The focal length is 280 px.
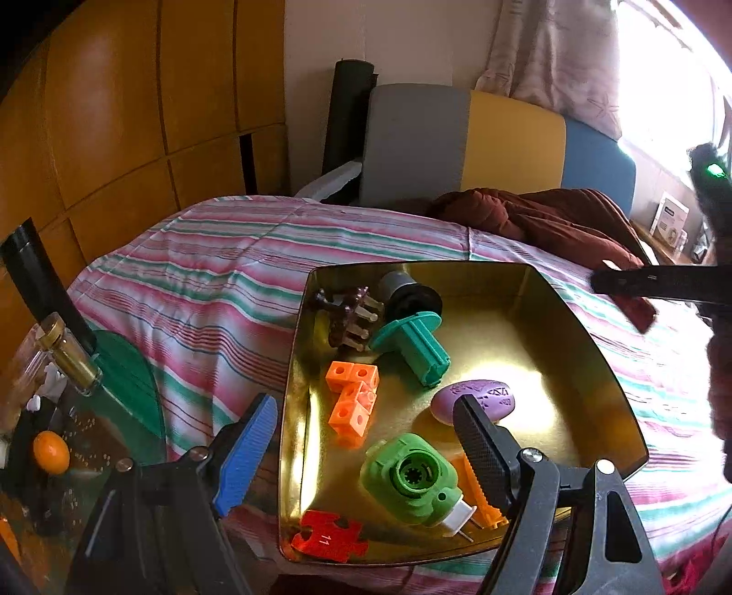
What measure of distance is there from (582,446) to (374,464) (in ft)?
0.655

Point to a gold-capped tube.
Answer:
(69, 357)

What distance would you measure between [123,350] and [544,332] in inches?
20.70

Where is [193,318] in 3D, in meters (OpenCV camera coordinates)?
(-0.218, -0.002, 0.314)

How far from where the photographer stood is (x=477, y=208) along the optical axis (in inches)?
18.46

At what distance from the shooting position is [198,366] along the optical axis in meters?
0.255

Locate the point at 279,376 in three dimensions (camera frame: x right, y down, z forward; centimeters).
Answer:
(-7.9, 5.3, 25.4)

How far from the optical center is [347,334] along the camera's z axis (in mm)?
251

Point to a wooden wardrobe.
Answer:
(137, 92)

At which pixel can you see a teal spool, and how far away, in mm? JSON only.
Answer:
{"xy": [412, 348], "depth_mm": 236}

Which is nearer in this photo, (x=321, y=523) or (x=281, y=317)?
(x=321, y=523)

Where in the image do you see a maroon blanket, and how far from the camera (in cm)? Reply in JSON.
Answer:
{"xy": [549, 215], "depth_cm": 46.6}

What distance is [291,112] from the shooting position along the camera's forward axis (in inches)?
43.22

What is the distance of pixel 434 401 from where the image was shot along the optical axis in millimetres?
208

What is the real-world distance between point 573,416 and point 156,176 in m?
1.063

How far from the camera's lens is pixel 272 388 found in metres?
0.244

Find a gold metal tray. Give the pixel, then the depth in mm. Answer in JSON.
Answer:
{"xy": [595, 366], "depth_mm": 199}

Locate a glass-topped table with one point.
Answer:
[83,440]

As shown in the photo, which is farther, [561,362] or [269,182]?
[269,182]

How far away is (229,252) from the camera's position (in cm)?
42.8

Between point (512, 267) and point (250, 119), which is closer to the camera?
point (512, 267)

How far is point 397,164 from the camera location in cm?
91.8

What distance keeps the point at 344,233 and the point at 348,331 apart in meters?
0.275
